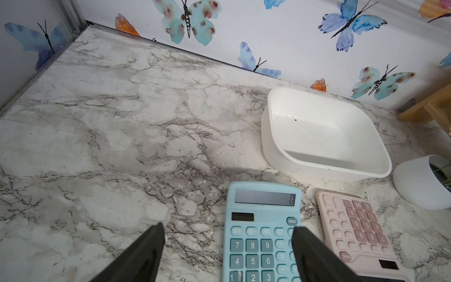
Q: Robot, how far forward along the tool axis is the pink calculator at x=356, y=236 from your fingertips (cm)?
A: Approx. 10.3 centimeters.
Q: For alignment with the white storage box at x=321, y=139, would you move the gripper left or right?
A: Pretty sure it's right.
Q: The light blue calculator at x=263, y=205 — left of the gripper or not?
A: nope
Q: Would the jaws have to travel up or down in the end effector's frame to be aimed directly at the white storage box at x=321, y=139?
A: In gripper coordinates, the vertical direction toward the white storage box at x=321, y=139 is down.
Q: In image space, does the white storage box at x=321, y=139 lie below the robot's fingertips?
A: Nope.
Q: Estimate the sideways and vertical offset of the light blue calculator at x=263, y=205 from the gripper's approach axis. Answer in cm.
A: It's 5.4 centimeters to the right and 9.6 centimeters down.
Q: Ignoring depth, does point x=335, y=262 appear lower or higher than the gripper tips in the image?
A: In the image, point x=335, y=262 appears lower than the gripper tips.
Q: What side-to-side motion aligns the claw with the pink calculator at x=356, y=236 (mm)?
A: It comes to 209 millimeters to the right.
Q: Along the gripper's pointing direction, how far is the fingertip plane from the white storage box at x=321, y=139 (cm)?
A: That'd be 26.7 centimeters.
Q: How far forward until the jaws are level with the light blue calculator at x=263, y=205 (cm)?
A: 11.0 centimeters in the pointing direction.
